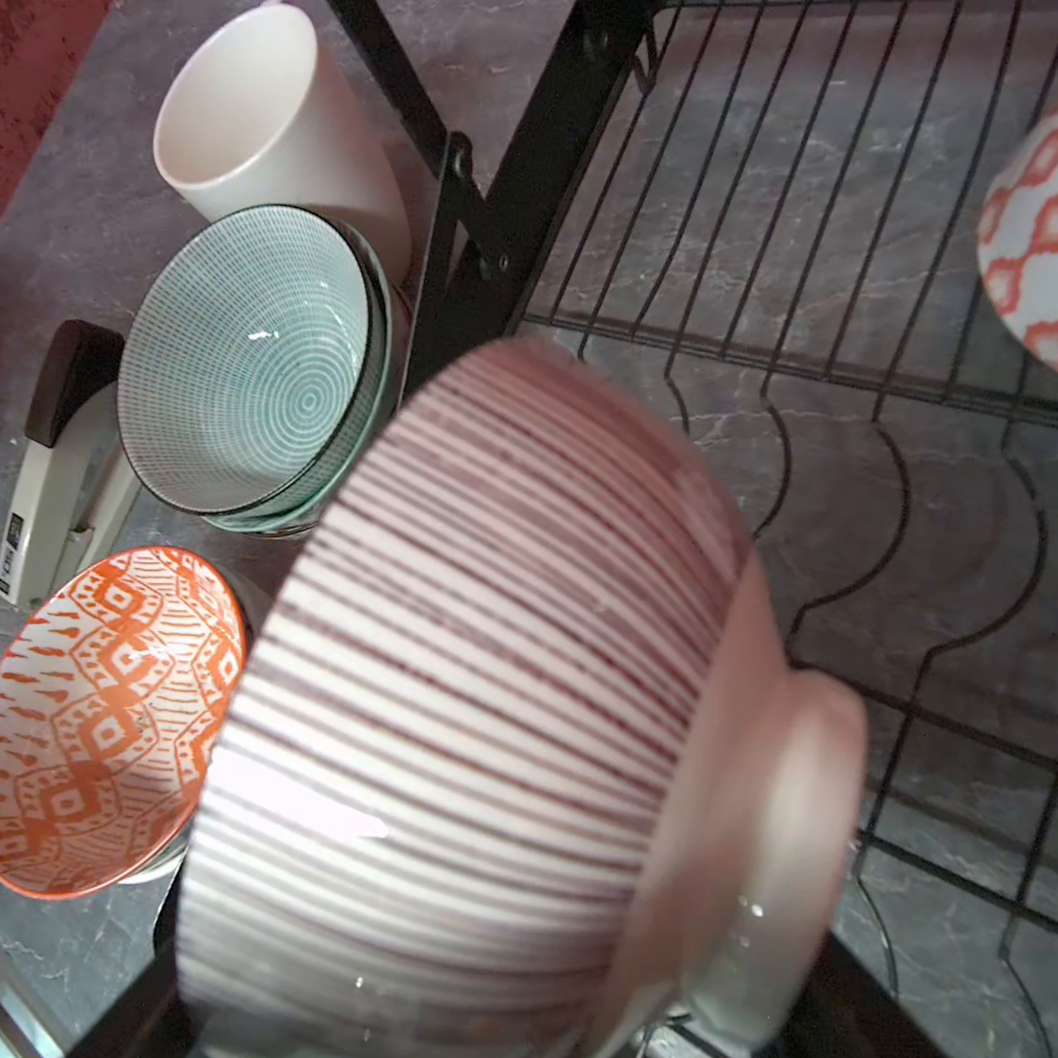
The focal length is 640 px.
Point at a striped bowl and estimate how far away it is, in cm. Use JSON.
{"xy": [521, 830], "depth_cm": 6.1}
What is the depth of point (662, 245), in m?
0.274
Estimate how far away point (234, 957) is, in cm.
6.2
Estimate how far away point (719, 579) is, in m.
0.073
